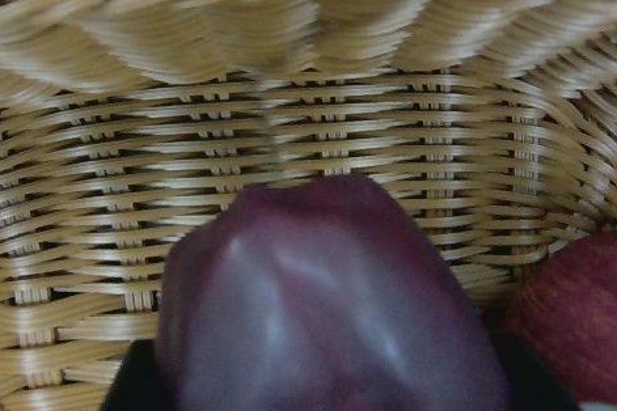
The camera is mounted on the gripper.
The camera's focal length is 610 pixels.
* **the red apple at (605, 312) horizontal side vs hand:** Right
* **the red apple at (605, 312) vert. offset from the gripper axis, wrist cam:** 1.4 cm up
